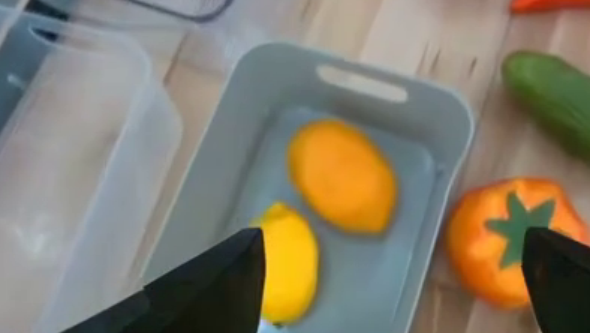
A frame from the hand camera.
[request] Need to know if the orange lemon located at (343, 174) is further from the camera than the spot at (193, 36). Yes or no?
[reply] no
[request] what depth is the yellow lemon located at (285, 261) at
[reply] It's roughly 0.278 meters from the lens.
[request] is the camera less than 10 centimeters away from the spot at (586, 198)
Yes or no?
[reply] no
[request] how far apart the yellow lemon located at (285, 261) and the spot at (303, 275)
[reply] They're about 0.013 meters apart.
